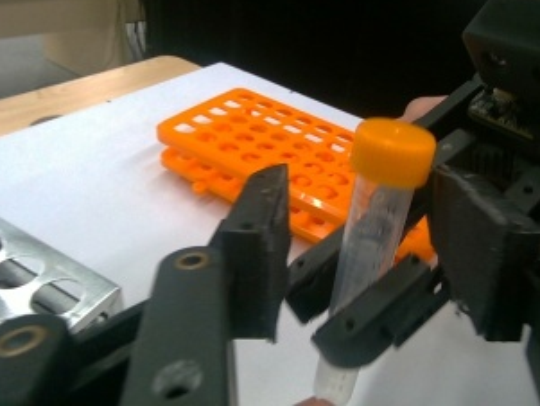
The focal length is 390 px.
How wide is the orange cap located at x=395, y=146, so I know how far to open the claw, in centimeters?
2.0 cm.
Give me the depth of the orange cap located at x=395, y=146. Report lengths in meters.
0.097 m.
